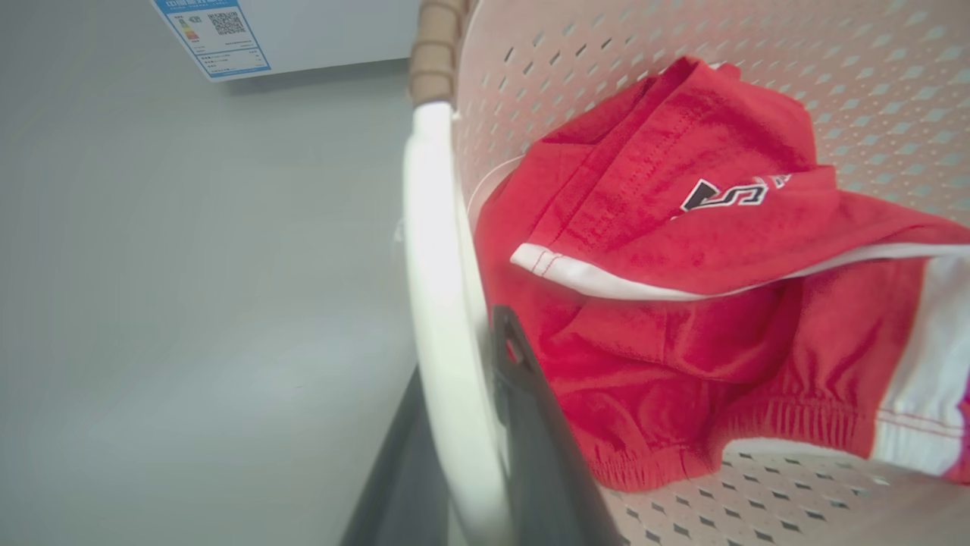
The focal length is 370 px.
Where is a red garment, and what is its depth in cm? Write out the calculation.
Location: (739, 298)
Endpoints: (718, 69), (728, 442)
Size in pixels = √((728 - 718)² + (442 - 69)²) = 373 px
True size ≈ 16.7 cm
Distance from the camera = focal length × true size / size in pixels = 370 × 16.7 / 373 = 16.6 cm
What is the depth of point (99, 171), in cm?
39.3
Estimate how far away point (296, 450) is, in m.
0.295
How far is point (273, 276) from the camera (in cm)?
41.5
